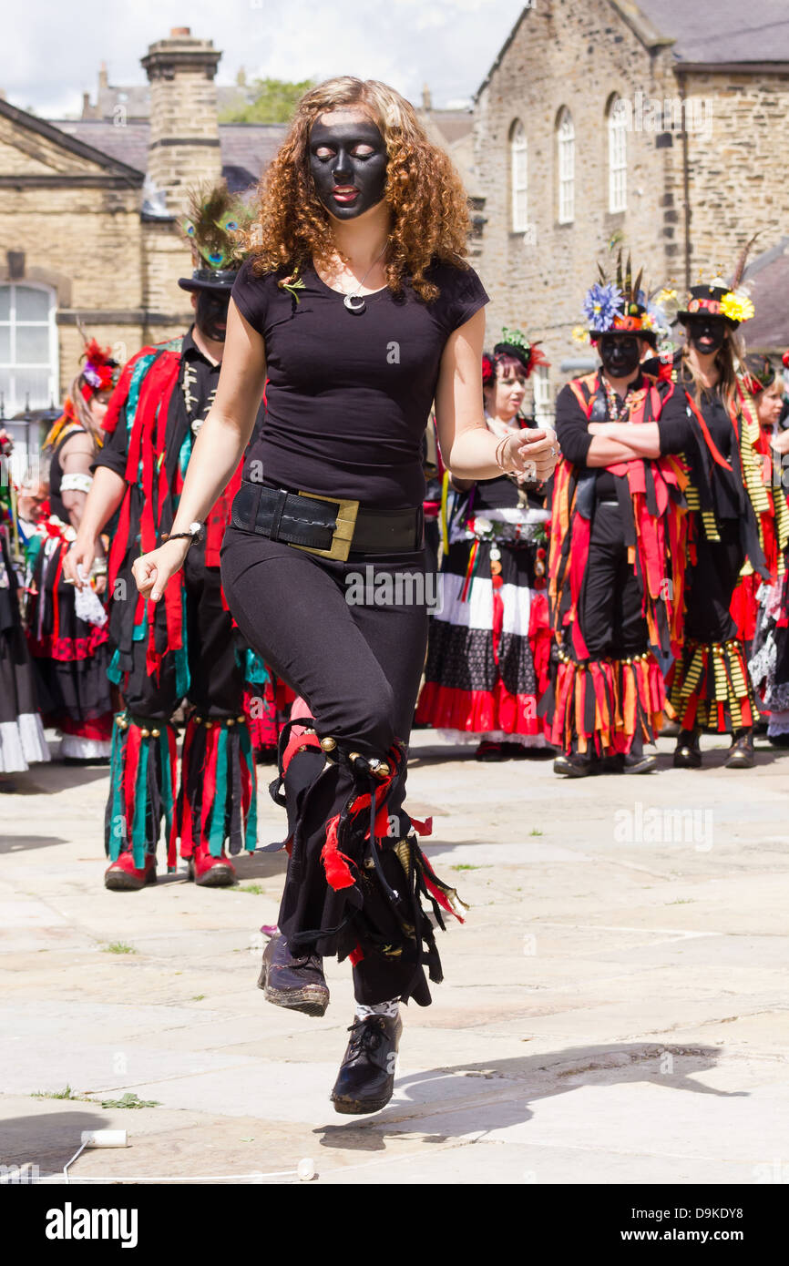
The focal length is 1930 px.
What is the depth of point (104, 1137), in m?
3.705
